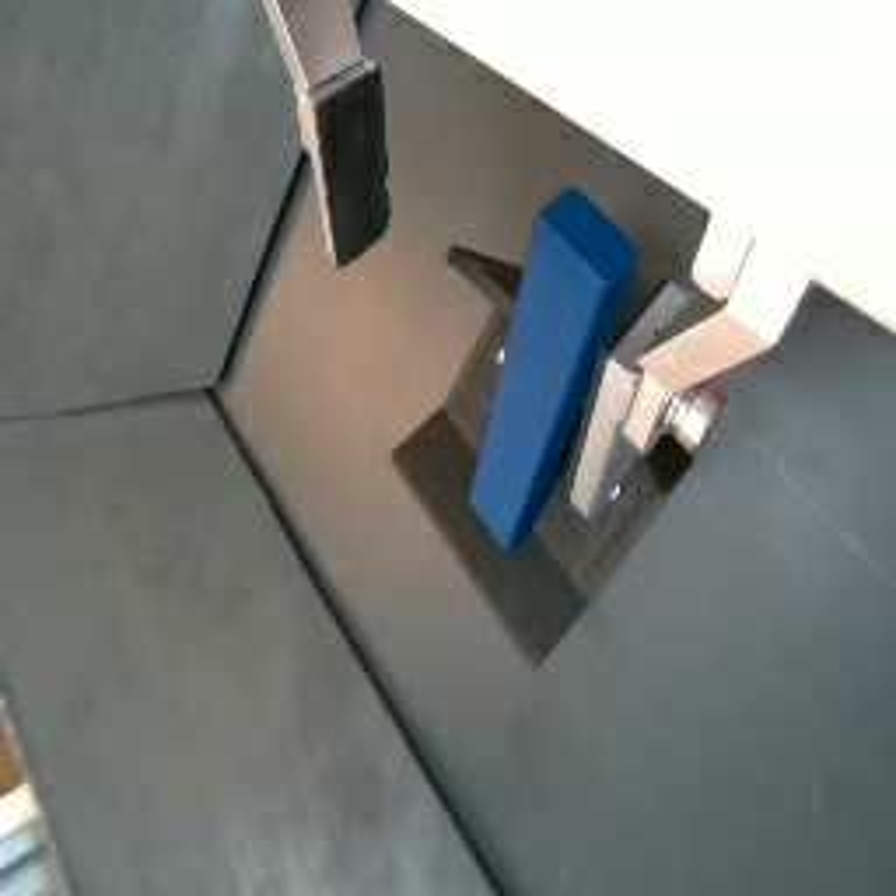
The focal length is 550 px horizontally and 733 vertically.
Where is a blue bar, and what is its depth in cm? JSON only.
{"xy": [579, 267], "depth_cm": 17.7}
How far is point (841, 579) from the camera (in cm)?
23.5
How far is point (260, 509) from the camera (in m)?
0.422
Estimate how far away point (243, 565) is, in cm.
40.6
